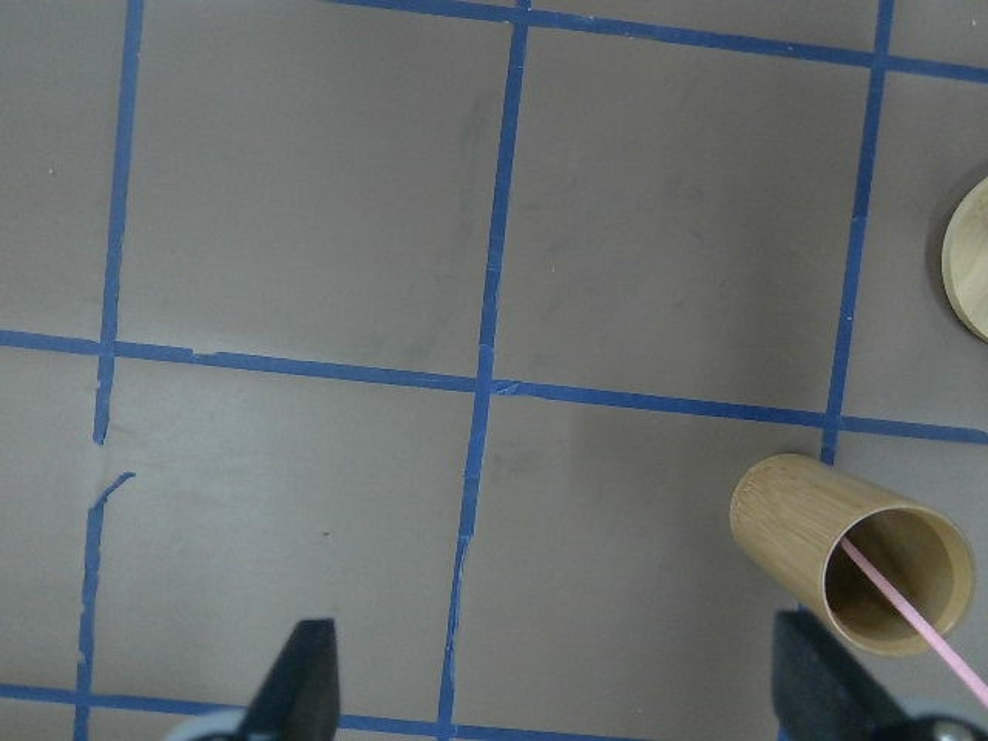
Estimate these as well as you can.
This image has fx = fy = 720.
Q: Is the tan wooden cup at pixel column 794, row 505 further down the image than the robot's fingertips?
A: No
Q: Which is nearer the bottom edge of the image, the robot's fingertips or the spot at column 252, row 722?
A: The spot at column 252, row 722
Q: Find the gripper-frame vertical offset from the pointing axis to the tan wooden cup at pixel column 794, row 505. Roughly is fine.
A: Down by 0.05 metres
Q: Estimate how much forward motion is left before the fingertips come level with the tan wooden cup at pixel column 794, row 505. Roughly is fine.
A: 0.25 metres
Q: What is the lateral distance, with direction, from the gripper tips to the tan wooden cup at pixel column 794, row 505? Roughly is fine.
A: Right by 0.16 metres
